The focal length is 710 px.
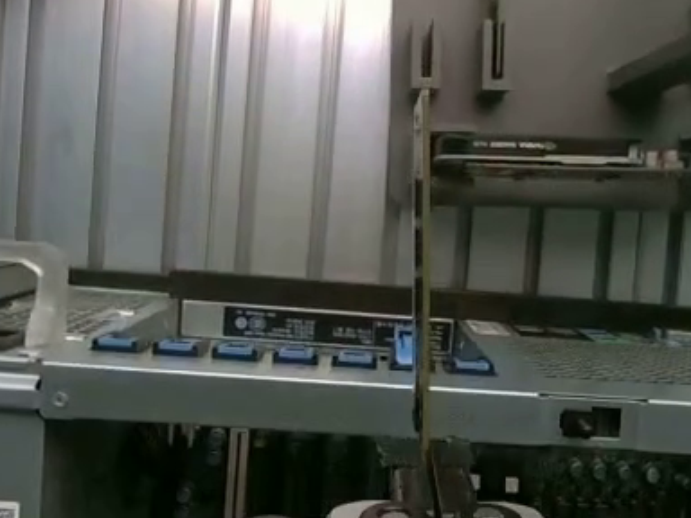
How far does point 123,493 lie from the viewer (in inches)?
12.75

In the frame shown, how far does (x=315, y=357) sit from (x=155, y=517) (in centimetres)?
17.1

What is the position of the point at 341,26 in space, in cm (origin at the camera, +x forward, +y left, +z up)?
(37.9, 0.2, 12.6)

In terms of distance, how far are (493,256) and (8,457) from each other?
25.2 centimetres

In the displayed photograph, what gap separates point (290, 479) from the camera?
1.237 ft

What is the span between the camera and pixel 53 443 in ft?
0.779

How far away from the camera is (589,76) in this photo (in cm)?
37.1

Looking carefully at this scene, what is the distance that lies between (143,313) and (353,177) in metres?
0.131

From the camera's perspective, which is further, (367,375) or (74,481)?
(74,481)

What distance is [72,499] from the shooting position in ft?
0.857

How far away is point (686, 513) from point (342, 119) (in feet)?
0.929

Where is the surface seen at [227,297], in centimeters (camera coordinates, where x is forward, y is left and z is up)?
(37.4, 6.1, -2.0)

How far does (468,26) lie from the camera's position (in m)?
0.369

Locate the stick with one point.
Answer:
[421,263]

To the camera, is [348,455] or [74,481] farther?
[348,455]

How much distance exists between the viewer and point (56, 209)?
389mm

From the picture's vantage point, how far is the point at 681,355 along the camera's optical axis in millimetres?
309

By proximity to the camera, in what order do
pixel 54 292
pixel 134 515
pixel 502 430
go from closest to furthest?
pixel 502 430
pixel 54 292
pixel 134 515
